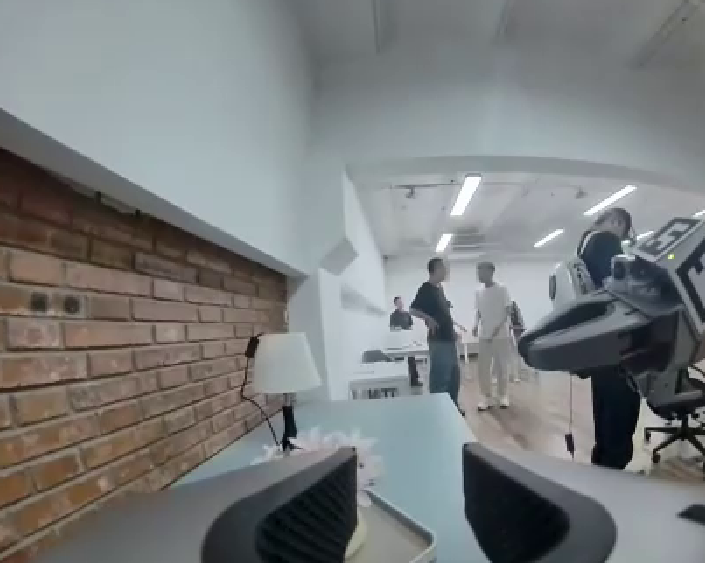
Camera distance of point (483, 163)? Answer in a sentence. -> The distance between the lens and point (483, 163) is 1473 mm.
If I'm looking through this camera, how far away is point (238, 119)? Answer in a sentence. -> Measured from the camera, point (238, 119) is 804 mm away.
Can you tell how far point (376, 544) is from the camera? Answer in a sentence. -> From the viewpoint of this photo, point (376, 544) is 282 mm away.
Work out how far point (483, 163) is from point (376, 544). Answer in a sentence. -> The distance of point (483, 163) from point (376, 544) is about 1826 mm.
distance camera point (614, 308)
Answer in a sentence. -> From the lens, point (614, 308) is about 149 mm away.
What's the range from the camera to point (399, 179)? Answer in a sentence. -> Measured from the camera, point (399, 179) is 3125 mm away.
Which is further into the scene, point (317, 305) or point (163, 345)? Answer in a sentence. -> As for point (317, 305) and point (163, 345), the farther away is point (317, 305).
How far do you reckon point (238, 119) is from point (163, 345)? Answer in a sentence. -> Point (163, 345) lies at a distance from point (238, 119) of about 718 mm.
